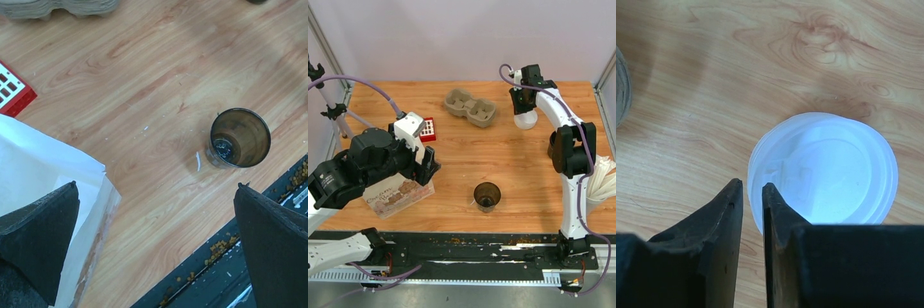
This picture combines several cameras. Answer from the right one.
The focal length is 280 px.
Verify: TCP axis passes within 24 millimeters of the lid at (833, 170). no
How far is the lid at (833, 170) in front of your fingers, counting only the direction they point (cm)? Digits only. 2.2
